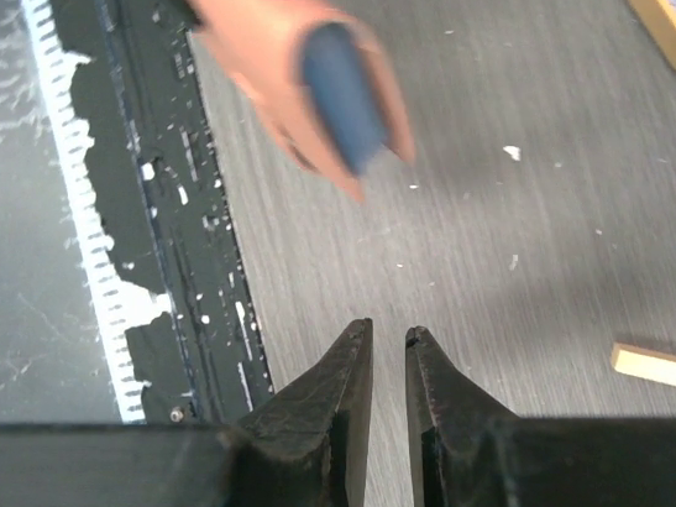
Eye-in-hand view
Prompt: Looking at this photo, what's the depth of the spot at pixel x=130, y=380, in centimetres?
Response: 40.6 centimetres.

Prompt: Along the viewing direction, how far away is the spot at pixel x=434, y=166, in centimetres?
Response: 32.5 centimetres.

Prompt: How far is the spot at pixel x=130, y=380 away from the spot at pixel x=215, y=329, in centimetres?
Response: 8.1 centimetres.

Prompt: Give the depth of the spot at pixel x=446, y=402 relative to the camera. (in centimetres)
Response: 8.8 centimetres.

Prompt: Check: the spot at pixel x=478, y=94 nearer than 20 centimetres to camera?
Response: No.

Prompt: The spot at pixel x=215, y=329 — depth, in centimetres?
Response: 38.3 centimetres.

